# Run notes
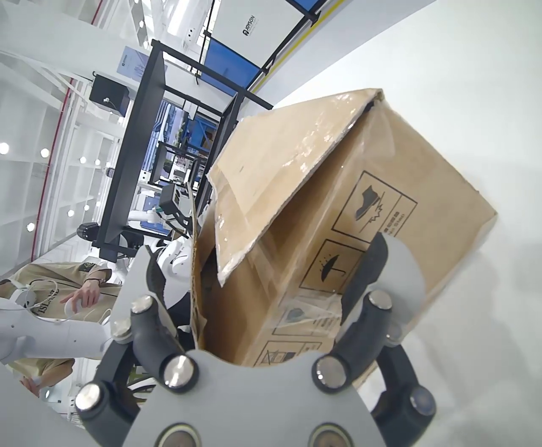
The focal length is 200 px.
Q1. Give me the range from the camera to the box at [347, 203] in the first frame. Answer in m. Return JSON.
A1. {"result_m": 0.114}

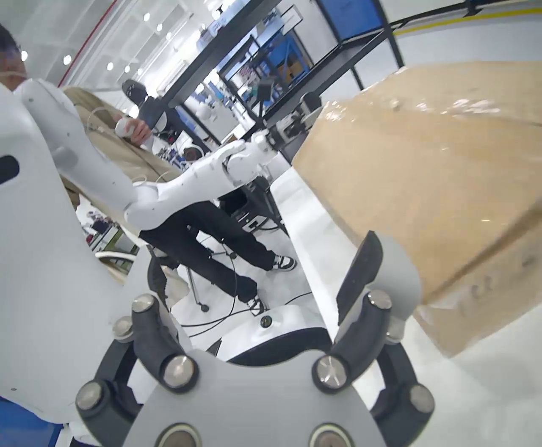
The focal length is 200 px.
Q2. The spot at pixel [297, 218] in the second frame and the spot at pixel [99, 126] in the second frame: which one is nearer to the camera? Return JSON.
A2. {"result": "spot at pixel [297, 218] in the second frame"}

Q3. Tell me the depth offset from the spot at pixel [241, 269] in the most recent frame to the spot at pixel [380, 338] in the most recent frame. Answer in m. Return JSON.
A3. {"result_m": -1.488}

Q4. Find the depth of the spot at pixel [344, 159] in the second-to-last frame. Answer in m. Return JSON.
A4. {"result_m": 0.106}

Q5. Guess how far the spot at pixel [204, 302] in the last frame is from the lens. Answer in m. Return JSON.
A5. {"result_m": 1.599}

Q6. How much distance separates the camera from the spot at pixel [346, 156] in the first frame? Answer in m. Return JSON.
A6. {"result_m": 0.105}

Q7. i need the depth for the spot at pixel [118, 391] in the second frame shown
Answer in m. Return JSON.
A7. {"result_m": 0.070}

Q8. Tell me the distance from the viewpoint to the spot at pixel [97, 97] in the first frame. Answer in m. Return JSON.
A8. {"result_m": 3.015}

